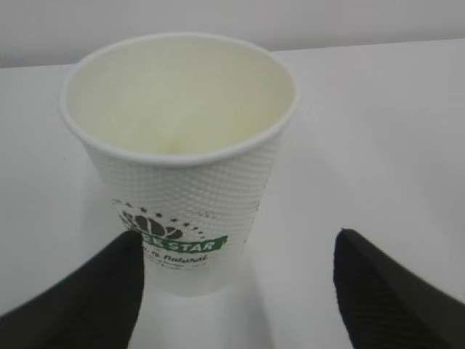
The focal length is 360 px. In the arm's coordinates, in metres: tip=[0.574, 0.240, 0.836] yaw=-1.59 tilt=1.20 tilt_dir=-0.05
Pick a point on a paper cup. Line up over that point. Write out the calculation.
Paper cup: at (178, 156)
Going straight down, the gripper lands: below the picture
Offset right in the picture ≈ -0.022 m
Offset up in the picture ≈ 0.017 m
Picture right, in the arm's axes = (cos(yaw), sin(yaw)) = (cos(-1.59), sin(-1.59)) = (-0.019, -1.000)
Picture up, in the arm's axes = (-sin(yaw), cos(yaw)) = (1.000, -0.019)
Move = offset right × picture right + offset up × picture up = -0.022 × (-0.019, -1.000) + 0.017 × (1.000, -0.019) = (0.017, 0.022) m
New position = tip + move = (0.574, 0.240) + (0.017, 0.022) = (0.591, 0.262) m
Length of the move = √(0.017² + 0.022²) = 0.028 m
Lined up before moving (within 0.02 m)? 0.028 ≥ 0.02, so no
